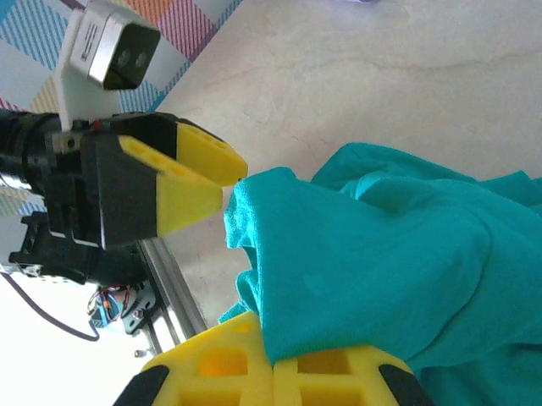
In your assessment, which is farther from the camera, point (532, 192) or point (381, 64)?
point (381, 64)

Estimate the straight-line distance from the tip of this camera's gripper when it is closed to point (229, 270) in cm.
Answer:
30.9

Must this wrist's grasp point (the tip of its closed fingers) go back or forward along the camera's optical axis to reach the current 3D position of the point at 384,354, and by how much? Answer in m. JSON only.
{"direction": "back", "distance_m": 0.027}

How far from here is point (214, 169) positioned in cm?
25.2

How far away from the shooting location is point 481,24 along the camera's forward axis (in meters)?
0.323

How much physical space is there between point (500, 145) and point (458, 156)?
0.101 feet

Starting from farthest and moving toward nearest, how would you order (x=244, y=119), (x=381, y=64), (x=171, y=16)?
(x=171, y=16)
(x=244, y=119)
(x=381, y=64)

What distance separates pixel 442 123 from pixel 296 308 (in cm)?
30.0

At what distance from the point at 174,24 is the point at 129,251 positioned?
442 mm

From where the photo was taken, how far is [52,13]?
53.2cm

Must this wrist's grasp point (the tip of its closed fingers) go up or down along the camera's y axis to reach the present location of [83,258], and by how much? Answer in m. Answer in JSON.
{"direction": "down", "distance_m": 0.032}

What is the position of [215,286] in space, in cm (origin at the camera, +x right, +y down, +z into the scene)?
(-6.2, 9.8, 39.8)

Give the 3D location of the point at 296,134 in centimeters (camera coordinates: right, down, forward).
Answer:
(3.7, -8.7, 41.1)

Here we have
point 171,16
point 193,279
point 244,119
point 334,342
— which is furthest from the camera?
point 171,16

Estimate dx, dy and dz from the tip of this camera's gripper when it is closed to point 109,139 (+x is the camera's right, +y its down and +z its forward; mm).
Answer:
(-84, -69, 81)

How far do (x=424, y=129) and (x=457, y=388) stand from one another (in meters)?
0.220

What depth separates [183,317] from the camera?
0.408 meters

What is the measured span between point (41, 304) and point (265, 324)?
64.3 centimetres

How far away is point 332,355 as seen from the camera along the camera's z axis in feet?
0.231

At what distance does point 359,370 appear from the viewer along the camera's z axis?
61mm

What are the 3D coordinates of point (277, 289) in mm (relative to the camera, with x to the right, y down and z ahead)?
(2, 20, 77)

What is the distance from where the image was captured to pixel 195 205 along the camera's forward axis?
7.09 inches

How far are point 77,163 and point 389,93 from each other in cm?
30.8

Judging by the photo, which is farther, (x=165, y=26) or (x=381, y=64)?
(x=165, y=26)

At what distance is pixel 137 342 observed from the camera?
1.445 ft

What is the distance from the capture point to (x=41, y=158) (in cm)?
20.5

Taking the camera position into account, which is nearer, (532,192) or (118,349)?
(532,192)
